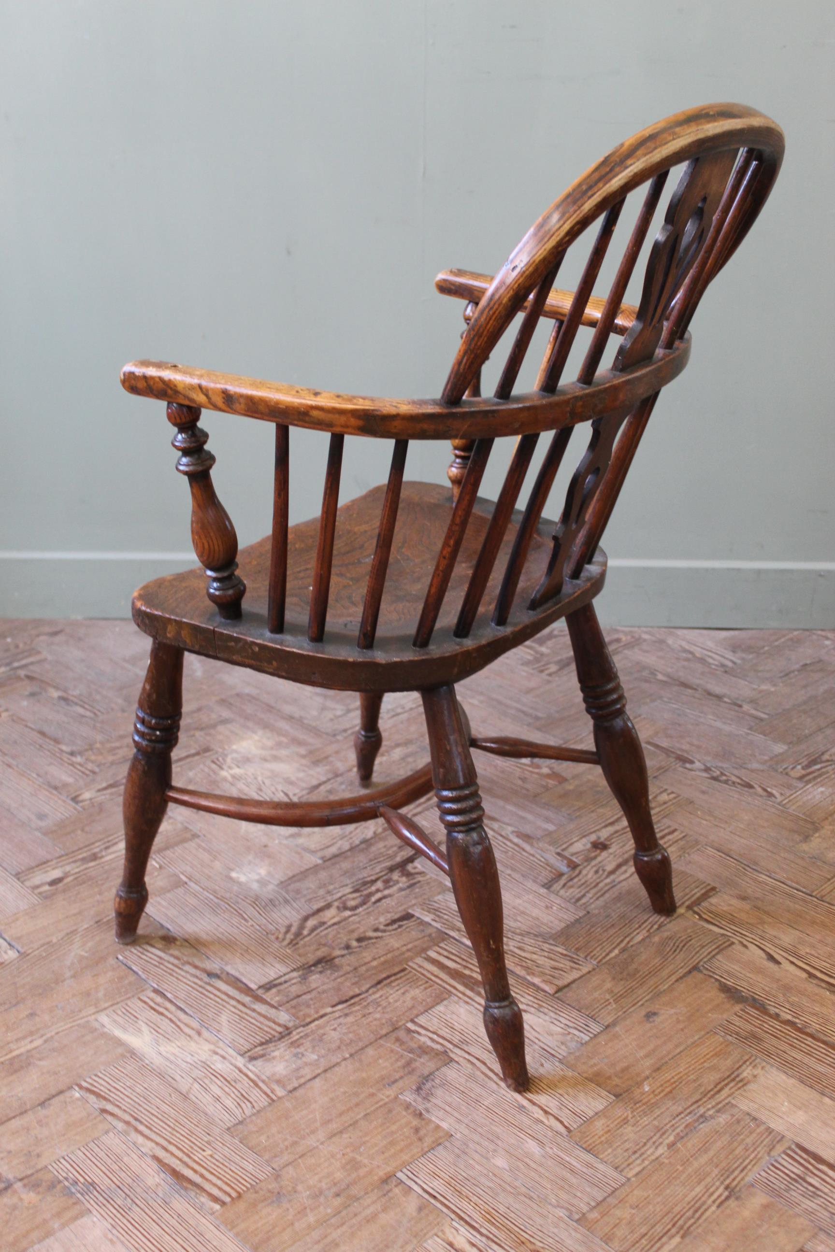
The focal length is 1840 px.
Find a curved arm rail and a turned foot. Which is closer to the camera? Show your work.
Curved arm rail: at (407, 411), depth ~ 183.4 cm
Turned foot: at (148, 780), depth ~ 224.9 cm
Compare the depths: 183.4 < 224.9
Closer: curved arm rail
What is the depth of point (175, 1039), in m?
2.21
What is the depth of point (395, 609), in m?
2.11
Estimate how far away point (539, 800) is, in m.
2.71
